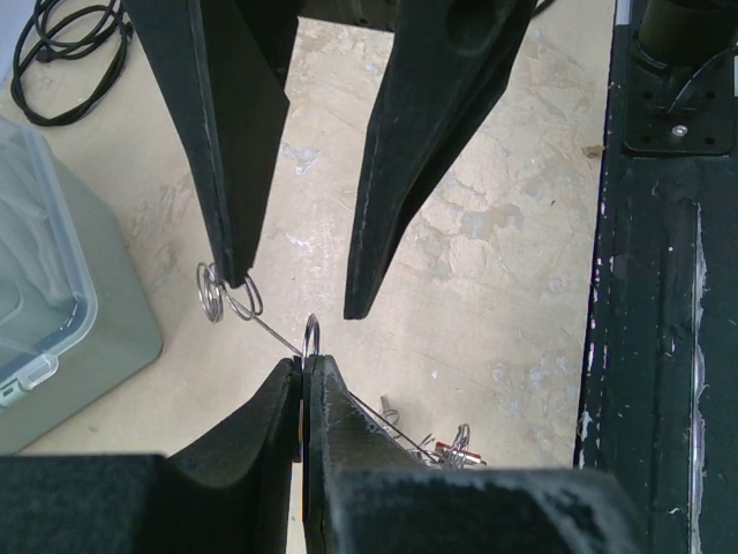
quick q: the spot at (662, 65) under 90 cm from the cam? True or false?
True.
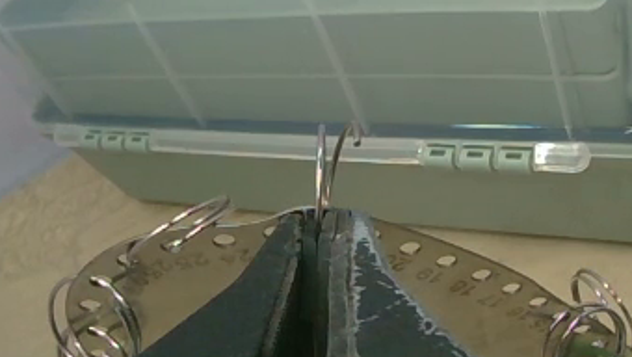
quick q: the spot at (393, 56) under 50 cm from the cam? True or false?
True.
